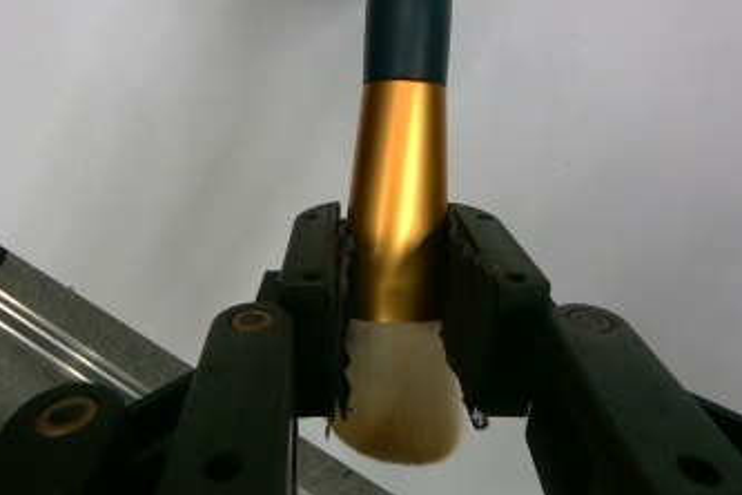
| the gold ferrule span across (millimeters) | 20 |
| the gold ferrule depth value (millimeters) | 98 |
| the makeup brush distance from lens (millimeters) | 93 |
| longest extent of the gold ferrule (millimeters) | 48 |
